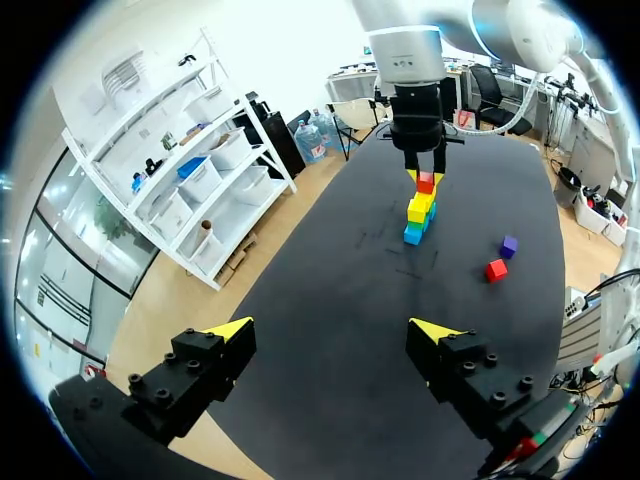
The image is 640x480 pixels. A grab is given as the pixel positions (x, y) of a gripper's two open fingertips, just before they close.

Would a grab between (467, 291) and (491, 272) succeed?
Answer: No

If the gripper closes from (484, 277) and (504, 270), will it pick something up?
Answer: Yes

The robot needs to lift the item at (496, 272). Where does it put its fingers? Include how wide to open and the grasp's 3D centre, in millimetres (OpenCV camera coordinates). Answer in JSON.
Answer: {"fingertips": [[486, 264], [498, 285]], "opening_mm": 50, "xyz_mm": [305, 57, 306]}

